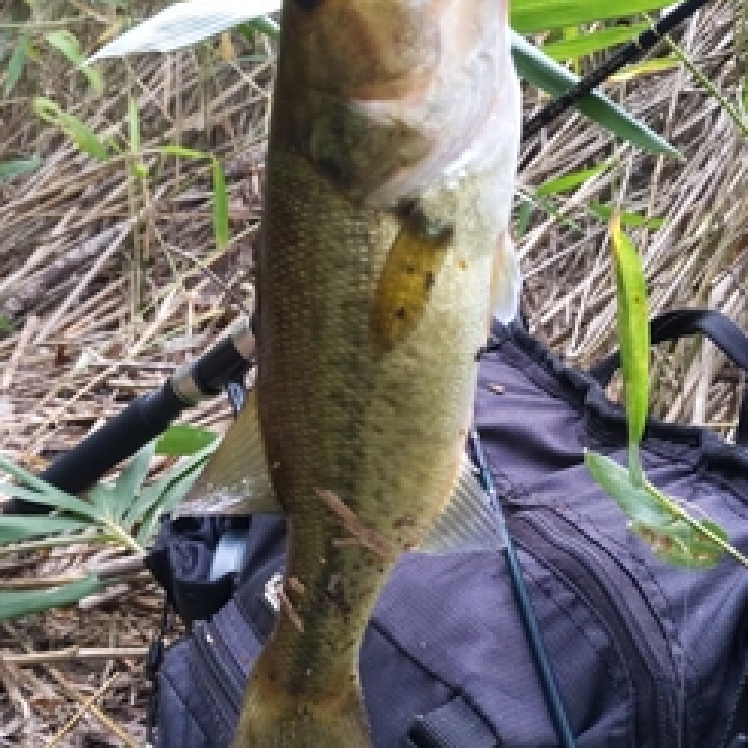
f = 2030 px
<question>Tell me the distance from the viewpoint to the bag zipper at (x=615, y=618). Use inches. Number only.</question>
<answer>31.1</answer>
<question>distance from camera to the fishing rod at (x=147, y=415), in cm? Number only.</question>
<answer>109.3</answer>
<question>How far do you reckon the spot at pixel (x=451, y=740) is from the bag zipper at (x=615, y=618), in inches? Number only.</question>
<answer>3.2</answer>
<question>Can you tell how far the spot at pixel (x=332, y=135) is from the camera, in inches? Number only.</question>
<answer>26.7</answer>
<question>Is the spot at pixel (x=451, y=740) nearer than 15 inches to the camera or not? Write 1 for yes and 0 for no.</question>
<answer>0</answer>
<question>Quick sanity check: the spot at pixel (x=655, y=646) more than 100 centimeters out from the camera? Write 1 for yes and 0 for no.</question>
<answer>0</answer>
